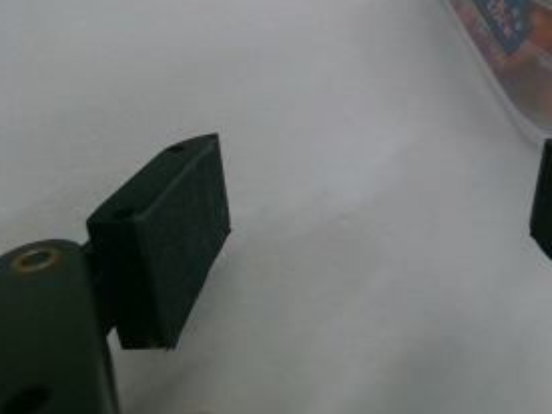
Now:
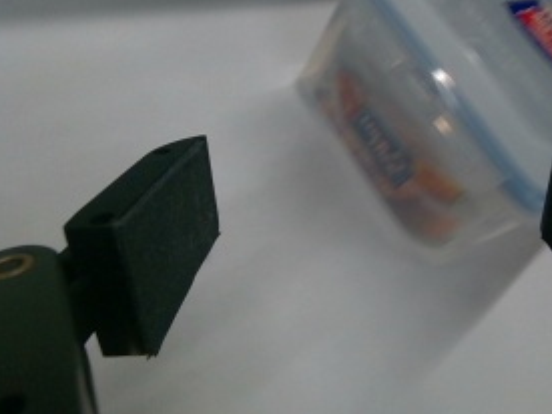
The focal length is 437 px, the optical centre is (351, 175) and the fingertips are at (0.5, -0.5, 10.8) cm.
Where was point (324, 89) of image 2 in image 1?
out of view
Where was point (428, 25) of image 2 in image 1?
out of view
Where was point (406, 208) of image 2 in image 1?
[520, 78]
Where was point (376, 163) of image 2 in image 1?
[492, 31]
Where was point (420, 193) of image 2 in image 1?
[537, 53]
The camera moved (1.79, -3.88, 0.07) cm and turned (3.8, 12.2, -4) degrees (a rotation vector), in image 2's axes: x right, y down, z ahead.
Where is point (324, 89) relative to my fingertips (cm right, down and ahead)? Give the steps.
Match in image 1: out of view, so can't triangulate
Estimated depth ≈ 20.1 cm
Right of the camera = (x - centre x) · depth / focal length = (324 - 351) · 20.1 / 437 = -1.2 cm
Down from the camera = (y - centre y) · depth / focal length = (89 - 175) · 20.1 / 437 = -4.0 cm
From the fingertips = (right, down, depth) - fingertips = (-1.2, -4.0, 20.1) - (0.5, -0.5, 10.8) = (-1.7, -3.5, 9.3) cm
Is that point where the fingertips would close? no
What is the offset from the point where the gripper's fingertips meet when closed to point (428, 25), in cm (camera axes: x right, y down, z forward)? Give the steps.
Match in image 1: out of view, so can't triangulate
Estimated depth ≈ 16.5 cm
Right of the camera = (x - centre x) · depth / focal length = (428 - 351) · 16.5 / 437 = 2.9 cm
Down from the camera = (y - centre y) · depth / focal length = (25 - 175) · 16.5 / 437 = -5.7 cm
From the fingertips = (right, down, depth) - fingertips = (2.9, -5.7, 16.5) - (0.5, -0.5, 10.8) = (2.4, -5.2, 5.7) cm
Is that point where the fingertips would close? no
